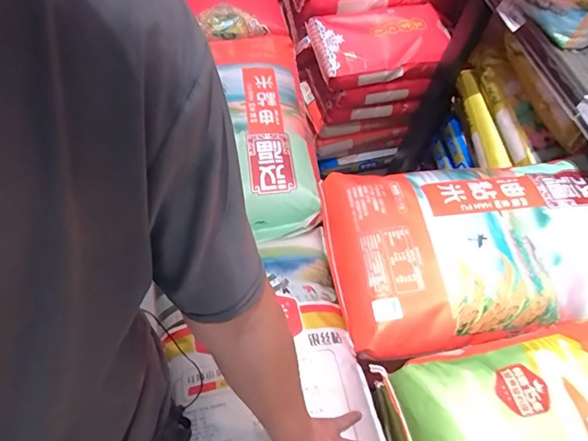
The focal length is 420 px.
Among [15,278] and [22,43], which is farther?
[15,278]

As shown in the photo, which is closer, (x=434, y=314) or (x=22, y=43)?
(x=22, y=43)

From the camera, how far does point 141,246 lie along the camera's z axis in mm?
265

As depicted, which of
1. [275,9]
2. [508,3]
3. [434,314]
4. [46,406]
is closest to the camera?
[46,406]

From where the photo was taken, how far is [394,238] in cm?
80.3

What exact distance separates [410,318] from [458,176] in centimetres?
31.4

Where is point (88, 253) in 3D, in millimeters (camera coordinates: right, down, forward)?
(-118, 19, 237)

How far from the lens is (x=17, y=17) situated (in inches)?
6.78

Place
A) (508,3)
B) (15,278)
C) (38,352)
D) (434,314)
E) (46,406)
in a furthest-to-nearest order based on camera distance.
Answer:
(508,3)
(434,314)
(46,406)
(38,352)
(15,278)

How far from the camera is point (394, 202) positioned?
2.729 ft

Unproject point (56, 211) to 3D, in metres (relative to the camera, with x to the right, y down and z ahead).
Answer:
(-0.123, -0.005, 0.212)

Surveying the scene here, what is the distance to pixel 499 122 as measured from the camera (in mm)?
1169

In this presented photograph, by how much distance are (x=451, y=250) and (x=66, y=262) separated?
695mm

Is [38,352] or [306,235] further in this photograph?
[306,235]

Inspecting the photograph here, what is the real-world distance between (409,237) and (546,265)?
0.237 metres

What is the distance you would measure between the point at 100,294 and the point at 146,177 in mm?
86

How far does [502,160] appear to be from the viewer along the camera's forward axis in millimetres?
1192

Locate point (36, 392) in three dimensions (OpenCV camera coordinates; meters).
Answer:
(-0.164, 0.109, 0.264)

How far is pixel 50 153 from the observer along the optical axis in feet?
0.650

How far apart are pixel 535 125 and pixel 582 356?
70.4 centimetres

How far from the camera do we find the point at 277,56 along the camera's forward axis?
113.1cm

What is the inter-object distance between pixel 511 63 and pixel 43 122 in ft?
3.878

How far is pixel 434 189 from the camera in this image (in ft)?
2.797
